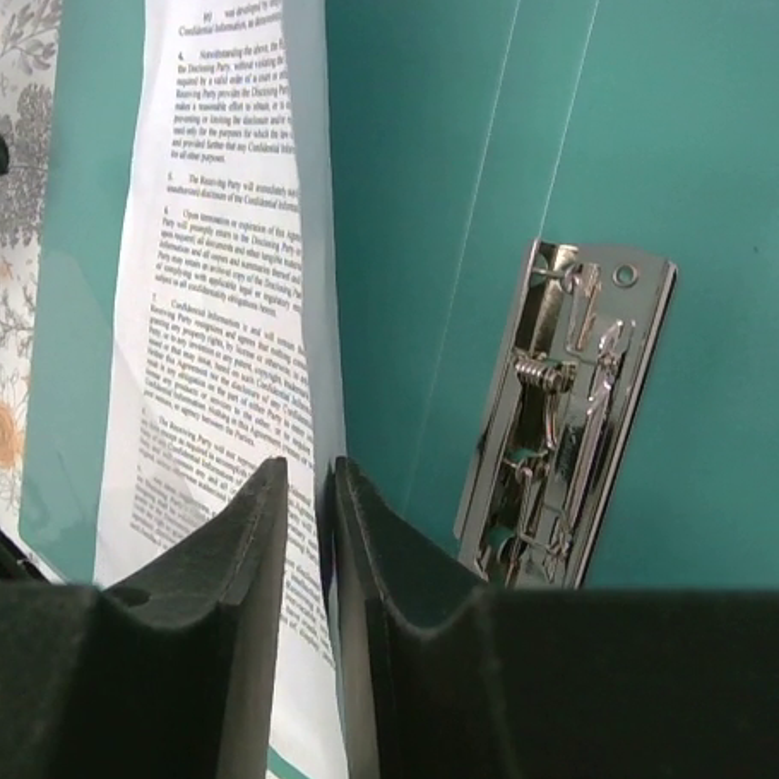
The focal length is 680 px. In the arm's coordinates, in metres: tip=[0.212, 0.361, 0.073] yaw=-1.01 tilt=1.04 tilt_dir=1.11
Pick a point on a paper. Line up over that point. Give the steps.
Paper: at (225, 315)
Spot straight below the gripper: (442, 448)
Gap right in the picture ≈ -0.090 m
Gap up in the picture ≈ 0.041 m
Picture right, in the arm's axes = (cos(yaw), sin(yaw)) = (cos(-1.01), sin(-1.01)) = (0.532, -0.847)
Picture up, in the arm's axes = (-sin(yaw), cos(yaw)) = (0.847, 0.532)
Move = gap right * picture right + gap up * picture up = -0.090 * (0.532, -0.847) + 0.041 * (0.847, 0.532) = (-0.013, 0.098) m
Target = tip + move = (0.212, 0.361) + (-0.013, 0.098) = (0.199, 0.459) m
Distance to move = sqrt((-0.013)^2 + 0.098^2) = 0.099 m
Already lined up (within 0.02 m)? 0.099 >= 0.02, so no
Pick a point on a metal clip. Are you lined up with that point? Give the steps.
Metal clip: at (564, 396)
Spot straight below the gripper: (442, 448)
Gap right in the picture ≈ 0.036 m
Gap up in the picture ≈ 0.016 m
Picture right, in the arm's axes = (cos(yaw), sin(yaw)) = (cos(-1.01), sin(-1.01)) = (0.532, -0.847)
Picture up, in the arm's axes = (-sin(yaw), cos(yaw)) = (0.847, 0.532)
Move = gap right * picture right + gap up * picture up = 0.036 * (0.532, -0.847) + 0.016 * (0.847, 0.532) = (0.033, -0.022) m
Target = tip + move = (0.212, 0.361) + (0.033, -0.022) = (0.245, 0.339) m
Distance to move = sqrt(0.033^2 + (-0.022)^2) = 0.040 m
Lined up (within 0.02 m)? 0.040 >= 0.02, so no
